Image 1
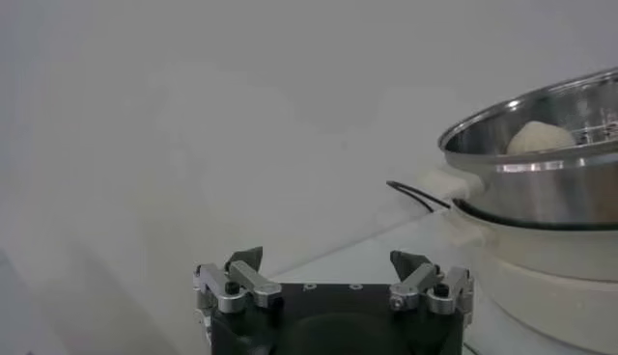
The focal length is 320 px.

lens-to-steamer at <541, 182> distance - 27.1 cm
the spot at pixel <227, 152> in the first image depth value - 62.7 cm
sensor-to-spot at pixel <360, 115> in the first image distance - 65.1 cm
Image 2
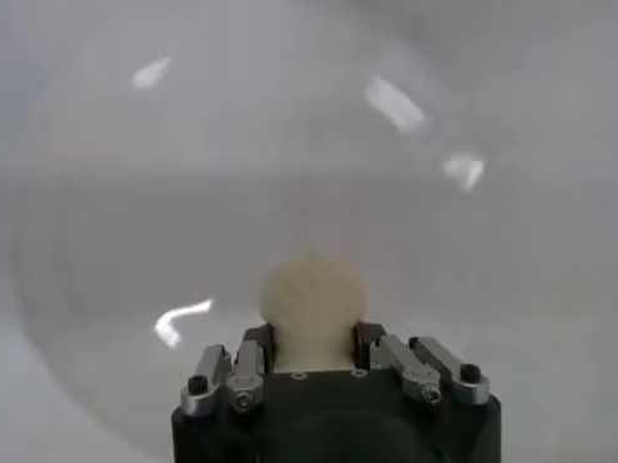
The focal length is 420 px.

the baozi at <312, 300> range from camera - 22.8 cm
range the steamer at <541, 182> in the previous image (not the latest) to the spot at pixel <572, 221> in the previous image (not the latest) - 4.1 cm
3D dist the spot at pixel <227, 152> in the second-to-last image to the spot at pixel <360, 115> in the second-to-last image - 27.9 cm
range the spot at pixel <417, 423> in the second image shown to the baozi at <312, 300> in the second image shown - 9.9 cm
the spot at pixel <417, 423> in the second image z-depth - 14.0 cm
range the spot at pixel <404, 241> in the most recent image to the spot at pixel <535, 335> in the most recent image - 14.6 cm
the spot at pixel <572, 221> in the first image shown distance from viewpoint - 26.7 cm
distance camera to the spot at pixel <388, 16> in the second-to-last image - 61.8 cm
